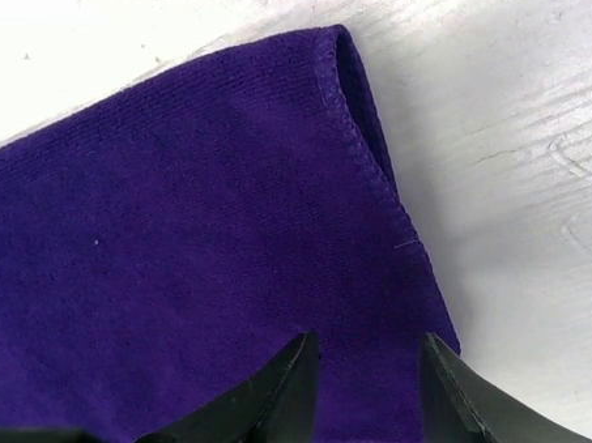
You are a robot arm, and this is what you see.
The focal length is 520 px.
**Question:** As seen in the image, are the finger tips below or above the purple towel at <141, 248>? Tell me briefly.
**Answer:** In the image, the finger tips are below the purple towel at <141, 248>.

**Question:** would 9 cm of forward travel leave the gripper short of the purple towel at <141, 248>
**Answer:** no

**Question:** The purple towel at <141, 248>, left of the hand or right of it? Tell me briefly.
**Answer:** That's left.

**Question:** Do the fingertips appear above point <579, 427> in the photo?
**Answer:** Yes.

